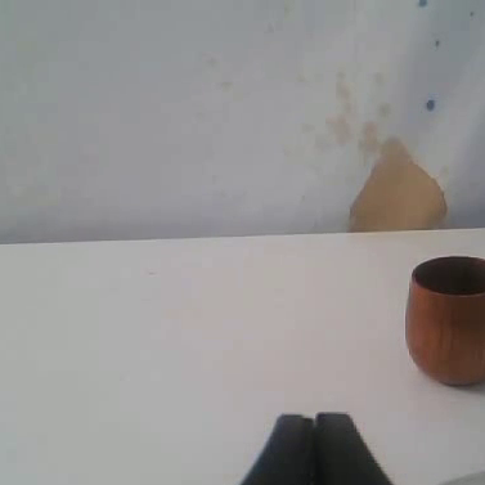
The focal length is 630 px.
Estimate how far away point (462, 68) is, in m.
0.685
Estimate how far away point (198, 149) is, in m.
0.748
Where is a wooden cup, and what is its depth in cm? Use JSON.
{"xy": [457, 314], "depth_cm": 41.7}
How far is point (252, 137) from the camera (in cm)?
73.7
